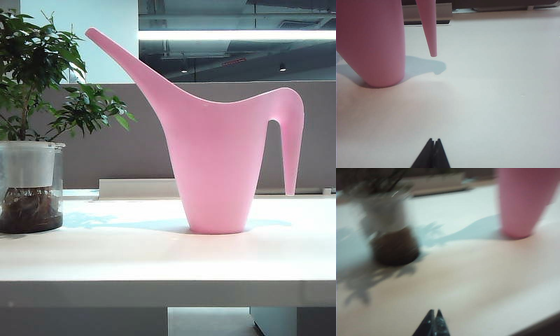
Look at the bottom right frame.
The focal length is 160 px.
The forward distance from the fingertips along the gripper's pointing direction to the potted plant at [394, 243] is 19.3 cm.
The left/right gap between the gripper fingers and the potted plant at [394, 243] measures 9.5 cm left.
